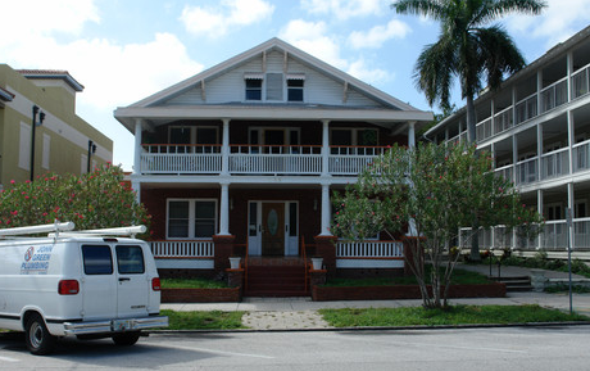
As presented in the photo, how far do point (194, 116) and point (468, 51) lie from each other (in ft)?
36.5

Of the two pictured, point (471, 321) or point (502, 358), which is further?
point (471, 321)

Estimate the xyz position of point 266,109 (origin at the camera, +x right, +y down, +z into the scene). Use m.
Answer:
(-0.99, -2.60, 22.09)

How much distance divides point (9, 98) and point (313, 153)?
36.6ft

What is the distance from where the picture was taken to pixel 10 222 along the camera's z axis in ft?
50.0

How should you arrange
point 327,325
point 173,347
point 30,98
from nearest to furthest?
point 173,347 → point 327,325 → point 30,98

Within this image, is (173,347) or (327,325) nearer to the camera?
(173,347)

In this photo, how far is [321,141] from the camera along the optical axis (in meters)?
25.3

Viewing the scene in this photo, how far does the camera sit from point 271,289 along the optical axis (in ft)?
65.2

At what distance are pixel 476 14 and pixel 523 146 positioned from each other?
8.62m

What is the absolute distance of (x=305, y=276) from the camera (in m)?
20.2

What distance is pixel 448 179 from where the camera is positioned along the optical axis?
14.5m

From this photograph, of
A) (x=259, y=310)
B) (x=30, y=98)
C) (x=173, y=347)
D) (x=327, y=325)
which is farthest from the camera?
(x=30, y=98)

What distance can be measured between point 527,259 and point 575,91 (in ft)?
21.9

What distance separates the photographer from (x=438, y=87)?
26.1 meters

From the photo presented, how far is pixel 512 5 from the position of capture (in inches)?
1013

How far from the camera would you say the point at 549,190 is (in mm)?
27046

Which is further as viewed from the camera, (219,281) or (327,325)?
(219,281)

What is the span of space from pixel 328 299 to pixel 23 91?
14798 millimetres

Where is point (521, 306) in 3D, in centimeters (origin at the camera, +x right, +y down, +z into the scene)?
(567, 302, 1613)

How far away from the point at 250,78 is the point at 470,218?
1251 cm

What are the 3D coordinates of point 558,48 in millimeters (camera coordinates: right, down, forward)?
(9647, -5023, 23629)

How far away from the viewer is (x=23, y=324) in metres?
10.7
